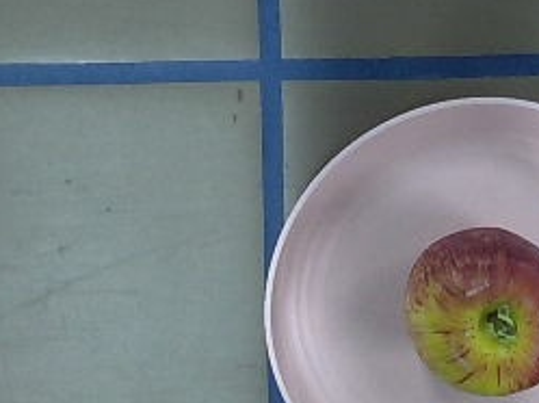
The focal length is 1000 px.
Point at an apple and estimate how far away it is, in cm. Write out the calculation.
Location: (490, 315)
Endpoints: (462, 230), (515, 391)
Apparent span = √((515 − 462)² + (391 − 230)²) = 169 px
Physical span ≈ 7.1 cm
Distance from the camera = focal length × physical span ÷ apparent span = 1000 × 7.1 ÷ 169 = 42.0 cm
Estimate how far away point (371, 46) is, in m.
0.47
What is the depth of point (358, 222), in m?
0.48
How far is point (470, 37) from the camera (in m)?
0.47
